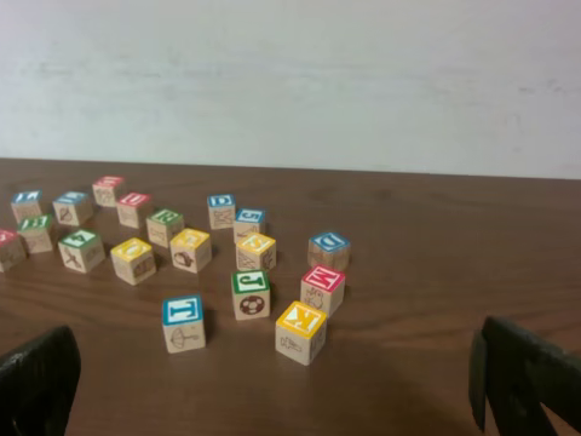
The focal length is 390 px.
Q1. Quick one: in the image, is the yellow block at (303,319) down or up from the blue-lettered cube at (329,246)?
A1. down

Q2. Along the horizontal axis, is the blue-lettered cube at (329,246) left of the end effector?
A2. no

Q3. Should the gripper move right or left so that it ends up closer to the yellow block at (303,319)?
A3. right

